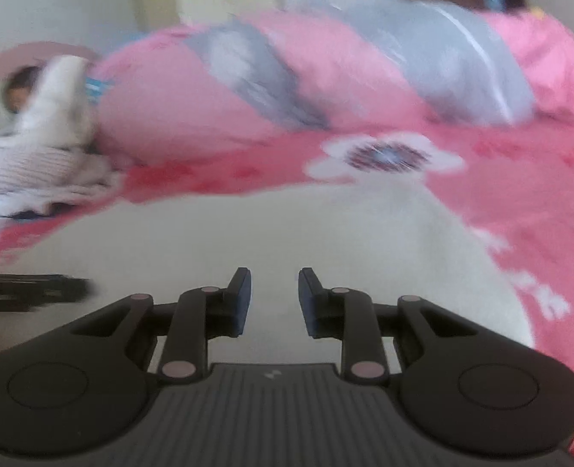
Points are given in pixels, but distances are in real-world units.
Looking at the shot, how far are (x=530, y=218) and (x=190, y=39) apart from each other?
2.259ft

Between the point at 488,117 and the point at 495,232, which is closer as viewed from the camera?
the point at 495,232

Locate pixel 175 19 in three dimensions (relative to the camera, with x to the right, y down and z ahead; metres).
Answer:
(-0.801, -1.525, 1.824)

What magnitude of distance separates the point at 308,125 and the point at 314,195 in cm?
36.4

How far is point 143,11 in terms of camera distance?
1824 millimetres

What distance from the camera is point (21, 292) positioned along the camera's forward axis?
0.507 ft

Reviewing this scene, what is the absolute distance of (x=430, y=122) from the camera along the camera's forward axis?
577 millimetres

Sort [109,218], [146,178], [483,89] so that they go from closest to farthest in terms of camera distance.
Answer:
[109,218], [483,89], [146,178]

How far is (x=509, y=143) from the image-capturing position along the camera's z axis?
45.3 centimetres

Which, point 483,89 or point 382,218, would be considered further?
point 483,89

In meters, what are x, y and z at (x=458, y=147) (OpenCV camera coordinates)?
(0.294, -0.140, 0.473)

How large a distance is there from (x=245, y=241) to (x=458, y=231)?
184mm

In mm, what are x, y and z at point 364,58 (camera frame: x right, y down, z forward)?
(139, -302, 487)

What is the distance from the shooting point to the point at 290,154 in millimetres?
562

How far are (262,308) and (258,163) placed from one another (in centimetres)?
37.7

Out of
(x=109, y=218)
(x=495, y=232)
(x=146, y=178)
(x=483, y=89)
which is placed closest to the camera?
(x=495, y=232)

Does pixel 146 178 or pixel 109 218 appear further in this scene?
pixel 146 178

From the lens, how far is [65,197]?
47.1 cm

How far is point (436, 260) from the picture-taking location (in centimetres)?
18.8

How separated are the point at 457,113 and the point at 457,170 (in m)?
0.216

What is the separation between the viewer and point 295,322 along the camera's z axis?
0.201 metres

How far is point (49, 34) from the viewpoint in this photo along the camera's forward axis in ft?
3.542

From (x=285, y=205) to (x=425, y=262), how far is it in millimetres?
175
